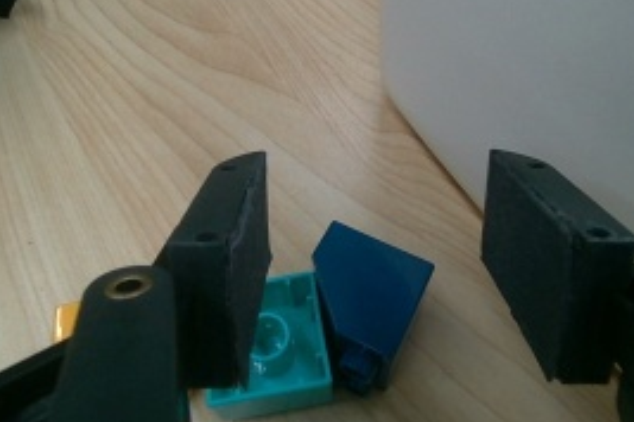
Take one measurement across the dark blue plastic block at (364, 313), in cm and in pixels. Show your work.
True span: about 2.4 cm
Edge pixels: (322, 297), (407, 331)
Span in the image = sqrt((407 - 322)^2 + (331 - 297)^2) = 92 px
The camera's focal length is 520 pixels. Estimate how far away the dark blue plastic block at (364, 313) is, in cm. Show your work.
Distance = focal length * true span / span in the image = 520 * 2.4 / 92 = 13.6 cm
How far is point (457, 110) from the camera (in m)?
0.16
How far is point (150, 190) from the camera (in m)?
0.20
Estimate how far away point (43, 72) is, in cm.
23.7
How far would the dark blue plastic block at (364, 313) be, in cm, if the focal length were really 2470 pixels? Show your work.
Distance = focal length * true span / span in the image = 2470 * 2.4 / 92 = 64.4 cm
